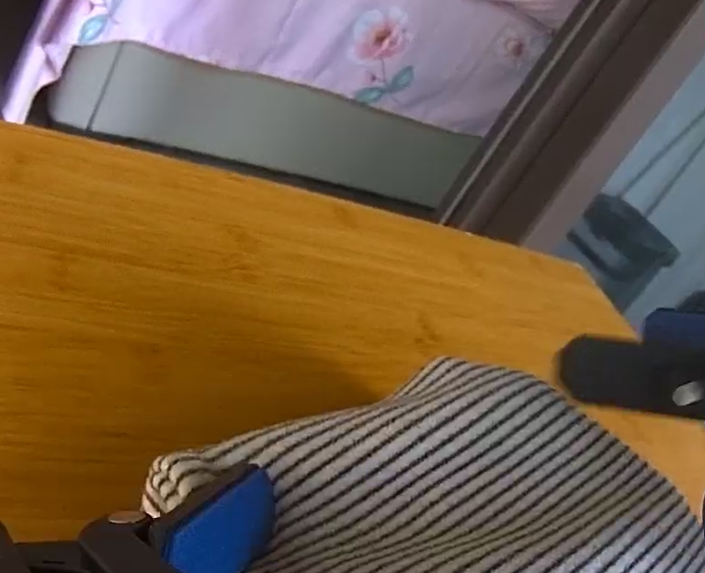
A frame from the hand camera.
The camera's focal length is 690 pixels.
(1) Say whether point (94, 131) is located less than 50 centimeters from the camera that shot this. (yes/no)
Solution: No
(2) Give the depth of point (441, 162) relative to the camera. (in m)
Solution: Estimated at 1.54 meters.
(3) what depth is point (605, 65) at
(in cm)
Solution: About 74 centimeters.
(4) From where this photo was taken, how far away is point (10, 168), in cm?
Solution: Somewhere near 26 centimeters.
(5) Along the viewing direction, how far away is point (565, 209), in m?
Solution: 0.83 meters or so.
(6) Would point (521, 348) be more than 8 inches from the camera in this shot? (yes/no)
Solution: Yes
